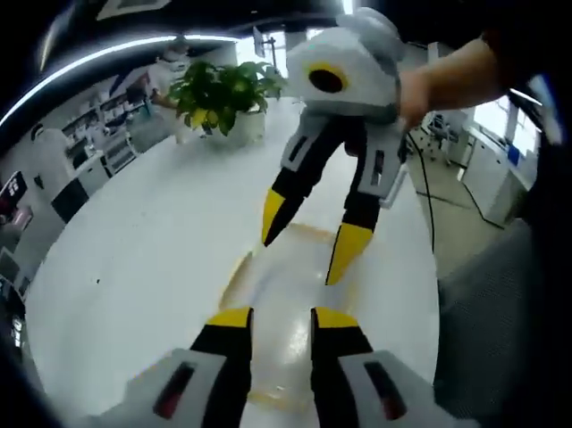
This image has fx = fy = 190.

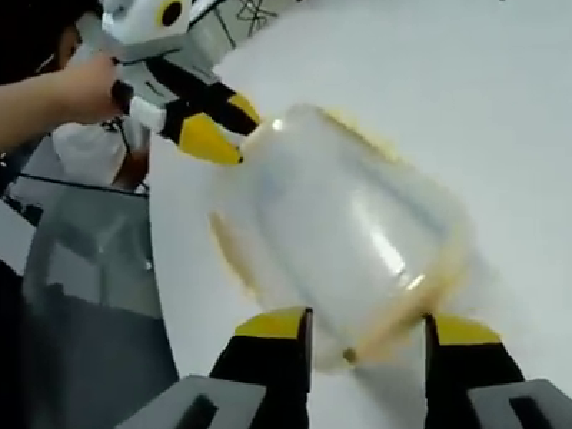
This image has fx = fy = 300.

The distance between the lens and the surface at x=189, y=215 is fifteen inches.
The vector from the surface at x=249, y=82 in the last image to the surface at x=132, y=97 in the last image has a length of thirteen inches.
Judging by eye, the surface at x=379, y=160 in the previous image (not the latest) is five inches from the camera.
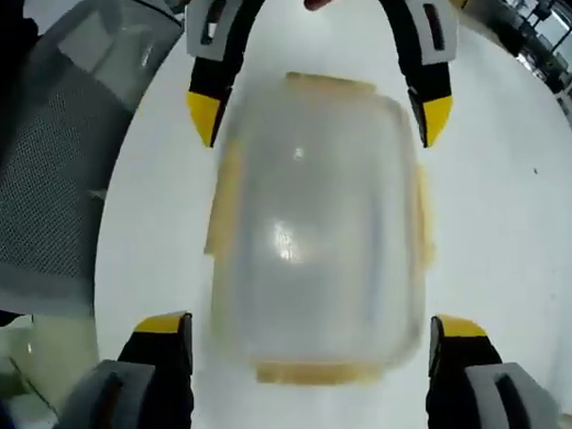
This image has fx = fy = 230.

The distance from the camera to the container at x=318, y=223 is seven inches.
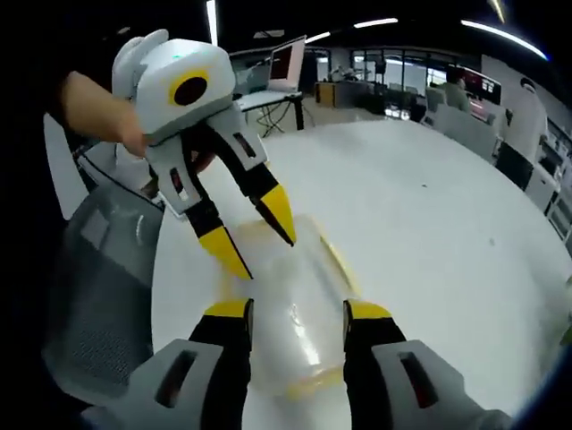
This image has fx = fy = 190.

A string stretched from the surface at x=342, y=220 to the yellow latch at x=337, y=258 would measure three inches.
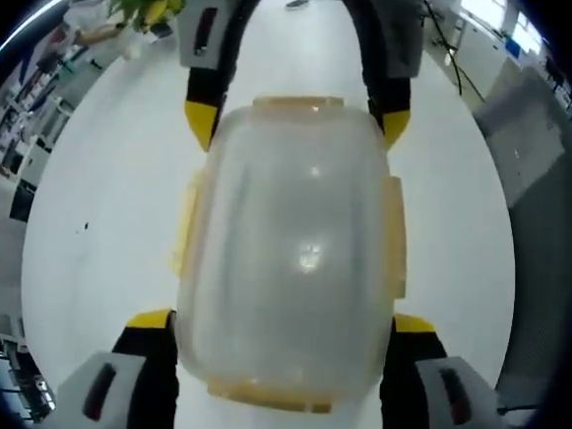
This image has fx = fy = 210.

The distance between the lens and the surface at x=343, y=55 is ten inches.
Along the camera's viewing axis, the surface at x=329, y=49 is ten inches out.
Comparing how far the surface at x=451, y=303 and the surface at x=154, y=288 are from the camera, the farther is the surface at x=154, y=288.
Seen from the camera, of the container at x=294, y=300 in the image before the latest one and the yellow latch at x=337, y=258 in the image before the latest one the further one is the yellow latch.
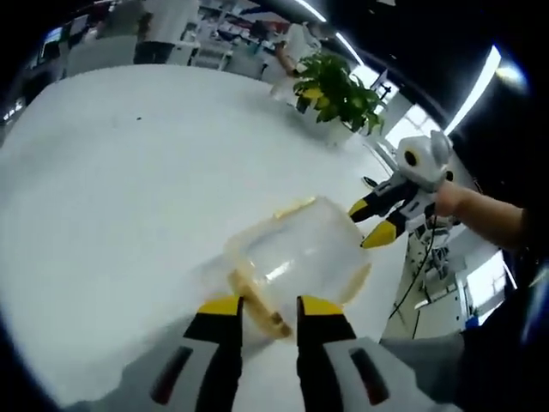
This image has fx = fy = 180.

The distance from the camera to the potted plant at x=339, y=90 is eighteen inches.
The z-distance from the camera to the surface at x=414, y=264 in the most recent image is ninety-eight inches.
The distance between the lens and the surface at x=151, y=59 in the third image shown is ten inches.
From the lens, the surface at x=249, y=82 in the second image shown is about nineteen inches away.
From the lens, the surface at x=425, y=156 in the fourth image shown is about nineteen inches away.
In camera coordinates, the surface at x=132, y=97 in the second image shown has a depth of eight inches.
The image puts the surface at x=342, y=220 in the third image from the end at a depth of twelve inches.
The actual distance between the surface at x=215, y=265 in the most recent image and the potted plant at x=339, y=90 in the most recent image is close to twenty-four inches.
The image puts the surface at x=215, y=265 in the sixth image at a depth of seven inches.
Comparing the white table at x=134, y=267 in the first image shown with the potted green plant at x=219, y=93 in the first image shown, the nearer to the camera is the white table.
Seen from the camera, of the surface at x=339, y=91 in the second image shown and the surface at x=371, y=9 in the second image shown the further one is the surface at x=371, y=9 in the second image shown.
